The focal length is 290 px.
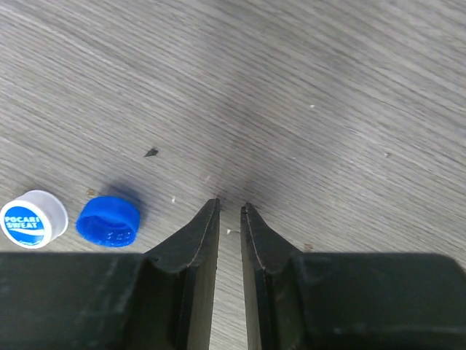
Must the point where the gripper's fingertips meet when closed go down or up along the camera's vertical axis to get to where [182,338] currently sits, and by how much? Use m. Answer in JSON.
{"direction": "down", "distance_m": 0.023}

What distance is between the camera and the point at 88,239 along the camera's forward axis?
5.78 inches

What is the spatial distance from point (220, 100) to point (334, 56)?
0.054m

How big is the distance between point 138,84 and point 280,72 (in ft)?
0.220

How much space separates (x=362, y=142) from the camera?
13.3 cm

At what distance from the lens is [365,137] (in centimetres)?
13.2

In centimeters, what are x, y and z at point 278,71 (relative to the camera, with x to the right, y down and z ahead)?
(2.0, -4.6, 12.8)

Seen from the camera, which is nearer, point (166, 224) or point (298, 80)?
point (298, 80)

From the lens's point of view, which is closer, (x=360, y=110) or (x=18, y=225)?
(x=360, y=110)

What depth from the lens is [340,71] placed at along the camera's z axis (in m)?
0.125

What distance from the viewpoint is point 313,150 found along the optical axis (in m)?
0.137

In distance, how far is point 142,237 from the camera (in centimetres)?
16.4

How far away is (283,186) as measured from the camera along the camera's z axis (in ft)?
0.474

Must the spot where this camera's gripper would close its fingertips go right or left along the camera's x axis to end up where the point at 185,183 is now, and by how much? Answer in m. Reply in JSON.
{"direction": "left", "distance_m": 0.022}

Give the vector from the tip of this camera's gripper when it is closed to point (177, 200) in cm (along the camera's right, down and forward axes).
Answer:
(-2.7, -0.4, 0.4)

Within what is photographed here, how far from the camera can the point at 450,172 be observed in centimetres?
13.3

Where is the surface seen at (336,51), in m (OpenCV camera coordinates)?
(0.044, -0.053, 0.122)

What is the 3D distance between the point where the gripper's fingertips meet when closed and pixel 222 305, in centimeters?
6.6

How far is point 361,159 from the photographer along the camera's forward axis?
136 millimetres

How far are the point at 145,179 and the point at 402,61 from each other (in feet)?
0.437

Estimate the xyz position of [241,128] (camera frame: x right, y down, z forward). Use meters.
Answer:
(0.003, -0.022, 0.138)

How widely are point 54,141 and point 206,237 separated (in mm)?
109

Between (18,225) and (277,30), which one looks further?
(18,225)

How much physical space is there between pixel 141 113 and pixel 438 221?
157 millimetres

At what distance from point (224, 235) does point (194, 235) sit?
62 millimetres
